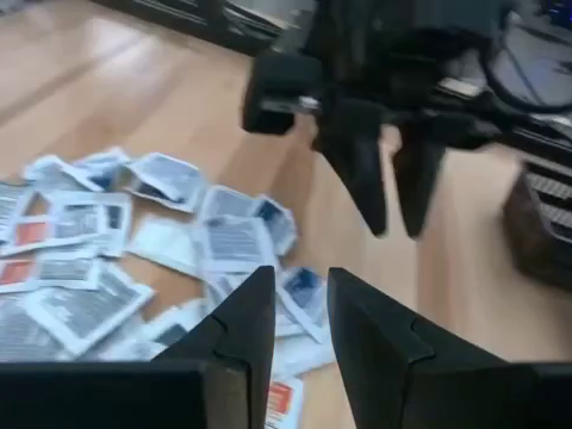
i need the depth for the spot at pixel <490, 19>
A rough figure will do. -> Close to 0.19m.
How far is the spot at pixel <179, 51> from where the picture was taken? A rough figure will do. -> It's roughly 0.47m from the lens.
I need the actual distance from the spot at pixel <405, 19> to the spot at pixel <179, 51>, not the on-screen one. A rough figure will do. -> Best guess: 0.34m.
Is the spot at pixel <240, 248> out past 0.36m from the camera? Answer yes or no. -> no
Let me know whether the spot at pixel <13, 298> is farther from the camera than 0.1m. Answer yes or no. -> yes
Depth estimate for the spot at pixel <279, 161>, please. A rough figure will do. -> Approximately 0.36m.
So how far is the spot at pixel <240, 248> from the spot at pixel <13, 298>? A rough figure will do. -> Looks like 0.13m.
